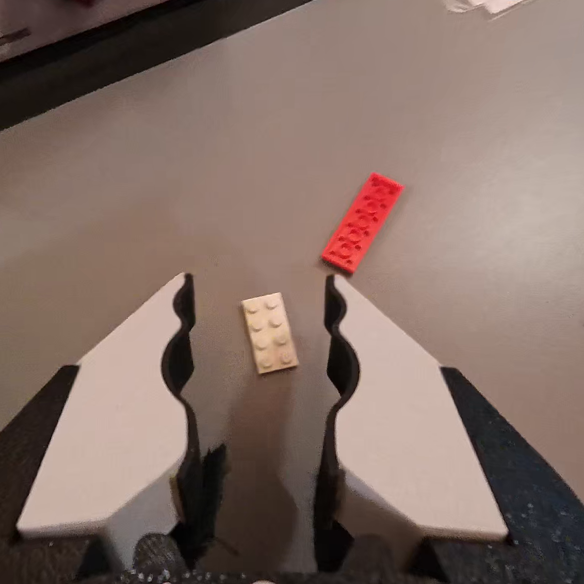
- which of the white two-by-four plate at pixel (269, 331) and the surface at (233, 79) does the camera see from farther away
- The more distant is the surface at (233, 79).
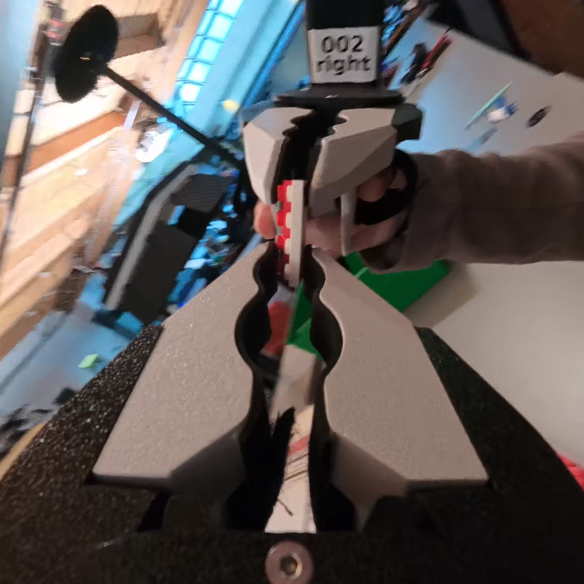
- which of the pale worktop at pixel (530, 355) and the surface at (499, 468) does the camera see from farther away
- The more distant is the pale worktop at pixel (530, 355).
